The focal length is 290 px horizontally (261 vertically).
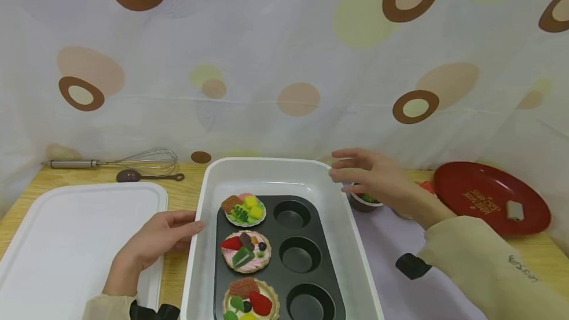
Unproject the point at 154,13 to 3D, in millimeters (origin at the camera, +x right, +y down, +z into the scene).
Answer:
(-177, -222, 376)

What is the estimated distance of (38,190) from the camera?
503 mm

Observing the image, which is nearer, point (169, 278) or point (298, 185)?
point (169, 278)

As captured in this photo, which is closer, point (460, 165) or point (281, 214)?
point (281, 214)

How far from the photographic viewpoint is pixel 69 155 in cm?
58.7

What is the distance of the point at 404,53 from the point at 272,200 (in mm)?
342

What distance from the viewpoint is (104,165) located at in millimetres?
563

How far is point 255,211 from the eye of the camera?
47.4 centimetres

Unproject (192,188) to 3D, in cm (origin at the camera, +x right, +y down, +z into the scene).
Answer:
(-18.8, 6.5, 56.5)

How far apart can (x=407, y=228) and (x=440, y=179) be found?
163 mm

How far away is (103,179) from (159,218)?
255mm

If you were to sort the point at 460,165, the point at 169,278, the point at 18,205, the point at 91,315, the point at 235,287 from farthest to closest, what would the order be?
the point at 460,165 > the point at 18,205 > the point at 169,278 > the point at 235,287 > the point at 91,315

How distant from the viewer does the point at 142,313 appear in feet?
1.031

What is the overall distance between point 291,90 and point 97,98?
33.3cm

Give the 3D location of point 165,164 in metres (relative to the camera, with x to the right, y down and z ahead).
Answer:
(-0.246, 0.011, 0.566)

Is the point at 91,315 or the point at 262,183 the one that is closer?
the point at 91,315

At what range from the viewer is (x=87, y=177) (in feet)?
1.796

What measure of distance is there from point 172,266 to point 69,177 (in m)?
0.320

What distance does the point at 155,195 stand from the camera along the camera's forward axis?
521 mm

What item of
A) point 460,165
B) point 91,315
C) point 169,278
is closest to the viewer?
point 91,315

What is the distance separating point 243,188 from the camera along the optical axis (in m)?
0.565

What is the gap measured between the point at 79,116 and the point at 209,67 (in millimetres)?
265

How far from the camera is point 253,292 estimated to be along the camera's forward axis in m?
0.356
